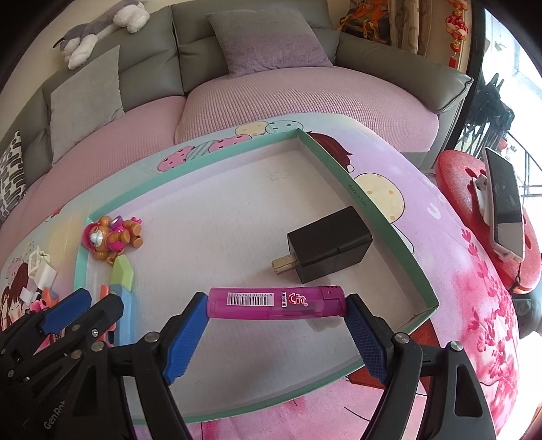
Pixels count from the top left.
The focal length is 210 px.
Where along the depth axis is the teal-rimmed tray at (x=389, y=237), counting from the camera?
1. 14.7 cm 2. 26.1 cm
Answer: 1. 14.7 cm
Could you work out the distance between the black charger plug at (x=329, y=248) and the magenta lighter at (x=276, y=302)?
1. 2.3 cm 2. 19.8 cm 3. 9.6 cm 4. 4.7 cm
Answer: 4. 4.7 cm
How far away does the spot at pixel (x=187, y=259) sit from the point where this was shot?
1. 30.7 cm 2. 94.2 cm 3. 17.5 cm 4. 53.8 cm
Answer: 3. 17.5 cm
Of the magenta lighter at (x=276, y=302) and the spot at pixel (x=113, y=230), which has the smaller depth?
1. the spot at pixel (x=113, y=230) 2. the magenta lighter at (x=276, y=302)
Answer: 2. the magenta lighter at (x=276, y=302)
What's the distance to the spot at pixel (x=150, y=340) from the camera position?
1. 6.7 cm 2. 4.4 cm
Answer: 1. 6.7 cm
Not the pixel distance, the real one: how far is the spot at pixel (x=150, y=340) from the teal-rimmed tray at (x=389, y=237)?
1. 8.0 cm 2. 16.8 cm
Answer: 2. 16.8 cm
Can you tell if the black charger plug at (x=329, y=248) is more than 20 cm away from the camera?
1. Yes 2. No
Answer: 2. No
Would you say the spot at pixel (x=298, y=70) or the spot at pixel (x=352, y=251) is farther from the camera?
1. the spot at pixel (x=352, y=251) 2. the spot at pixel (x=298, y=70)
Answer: 2. the spot at pixel (x=298, y=70)
